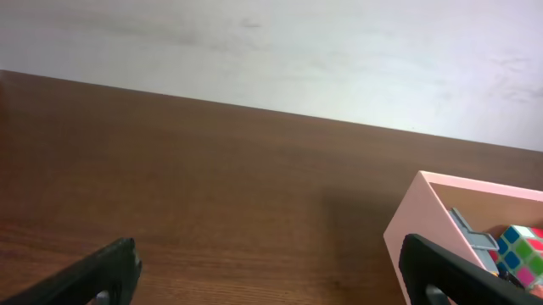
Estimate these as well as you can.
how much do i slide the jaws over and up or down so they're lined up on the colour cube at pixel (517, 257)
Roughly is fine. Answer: right by 27 centimetres, then down by 16 centimetres
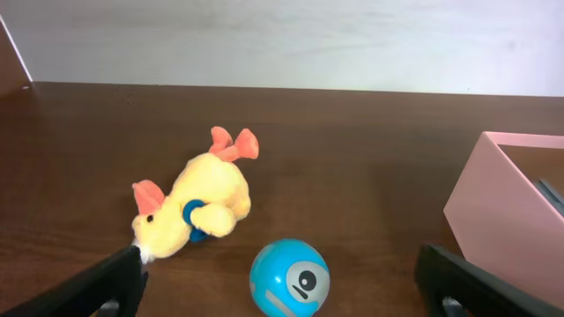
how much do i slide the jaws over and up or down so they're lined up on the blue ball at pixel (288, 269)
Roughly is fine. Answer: right by 0 centimetres, then down by 8 centimetres
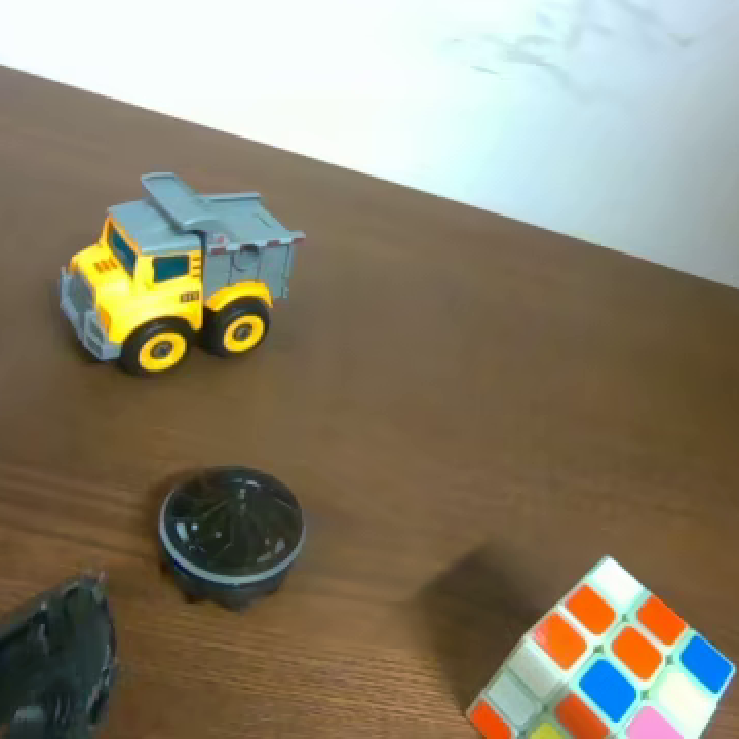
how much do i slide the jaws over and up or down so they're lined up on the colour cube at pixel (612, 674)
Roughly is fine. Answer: right by 6 centimetres, then down by 10 centimetres
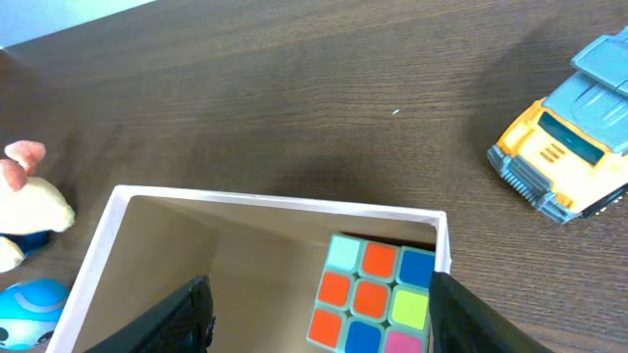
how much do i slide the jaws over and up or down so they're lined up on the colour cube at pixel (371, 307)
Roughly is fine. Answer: right by 3 centimetres, then down by 5 centimetres
